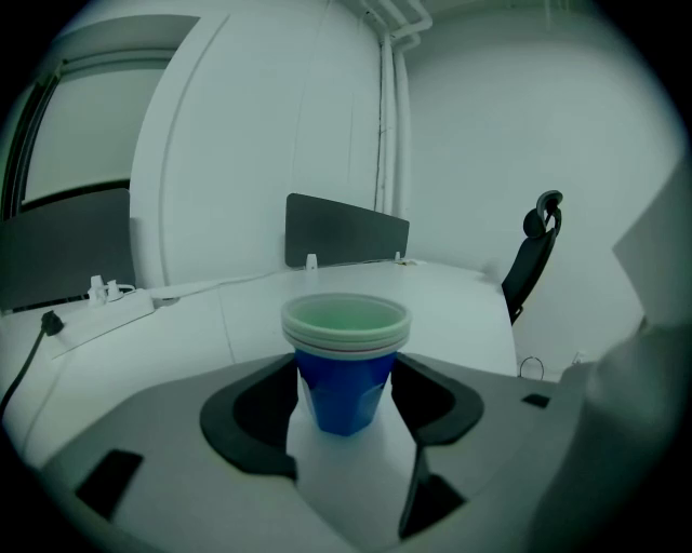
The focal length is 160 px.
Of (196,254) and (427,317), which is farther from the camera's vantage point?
(196,254)

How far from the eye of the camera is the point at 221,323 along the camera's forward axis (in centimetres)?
20.9

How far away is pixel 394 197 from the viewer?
1042 millimetres

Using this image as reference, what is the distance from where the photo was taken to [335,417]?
74mm

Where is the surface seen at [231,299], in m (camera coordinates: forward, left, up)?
(0.291, 0.232, -0.048)

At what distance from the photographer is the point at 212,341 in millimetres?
166

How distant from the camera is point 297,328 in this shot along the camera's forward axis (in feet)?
0.216

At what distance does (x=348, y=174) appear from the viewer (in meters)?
0.757

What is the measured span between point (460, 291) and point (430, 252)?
0.689 m

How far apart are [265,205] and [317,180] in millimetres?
261

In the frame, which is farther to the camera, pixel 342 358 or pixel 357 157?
pixel 357 157

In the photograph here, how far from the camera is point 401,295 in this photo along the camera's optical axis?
0.399 meters

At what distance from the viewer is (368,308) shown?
101mm

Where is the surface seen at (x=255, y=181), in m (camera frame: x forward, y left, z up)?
(0.480, 0.314, 0.328)

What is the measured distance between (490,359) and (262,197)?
72.1 centimetres

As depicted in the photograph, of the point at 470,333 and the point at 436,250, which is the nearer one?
the point at 470,333

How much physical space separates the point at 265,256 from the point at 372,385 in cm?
60.1

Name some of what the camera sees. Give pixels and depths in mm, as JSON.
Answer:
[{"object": "paper cups", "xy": [343, 361], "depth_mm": 63}]
